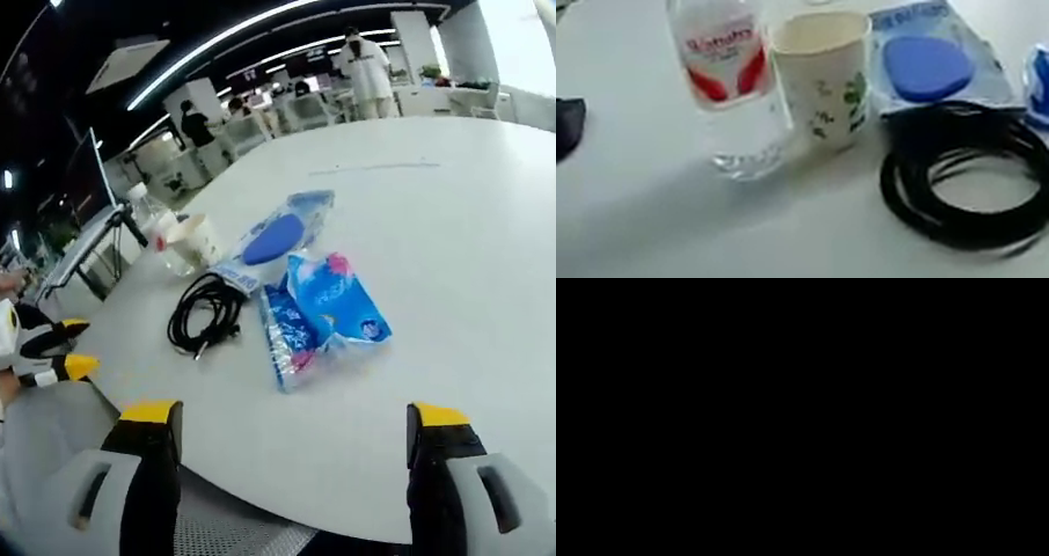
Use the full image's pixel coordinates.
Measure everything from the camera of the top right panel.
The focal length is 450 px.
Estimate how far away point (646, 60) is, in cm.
50.8
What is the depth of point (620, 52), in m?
0.550
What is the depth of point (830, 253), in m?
0.243
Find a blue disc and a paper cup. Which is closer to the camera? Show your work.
Blue disc: pixel (924, 60), depth ≈ 38.7 cm
Paper cup: pixel (823, 86), depth ≈ 27.5 cm
Compare the depths: 27.5 < 38.7
Closer to the camera: paper cup
